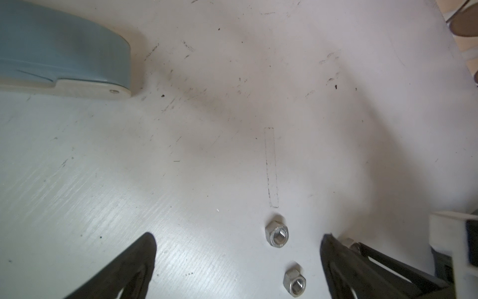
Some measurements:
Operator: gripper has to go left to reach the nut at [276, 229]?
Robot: nope
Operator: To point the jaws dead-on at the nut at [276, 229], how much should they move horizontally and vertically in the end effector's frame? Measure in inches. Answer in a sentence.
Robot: Aligning the claw with the nut at [276, 229] in the gripper's own frame takes 1.7 in right and 2.9 in down.
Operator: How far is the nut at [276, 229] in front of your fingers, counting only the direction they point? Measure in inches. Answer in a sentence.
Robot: To be level with the nut at [276, 229], the gripper must still advance 2.7 in.
